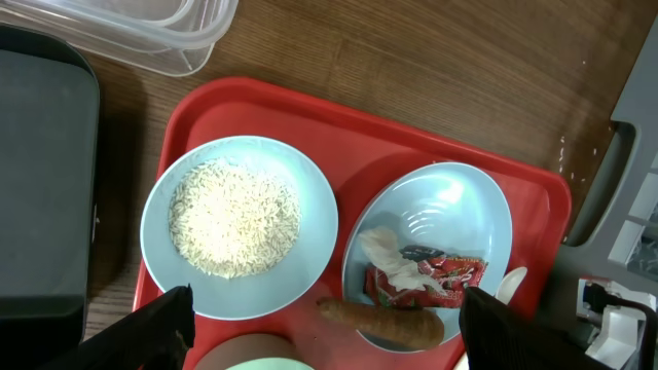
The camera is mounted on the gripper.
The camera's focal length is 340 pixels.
> If the image is revealed gradually from the bottom up, which of the red snack wrapper or the carrot appears last?
the red snack wrapper
> If the camera pans left, will the red snack wrapper drift toward the middle of the frame?
no
> Which way, right or left, is the correct direction to pan the camera to centre the red snack wrapper?
right
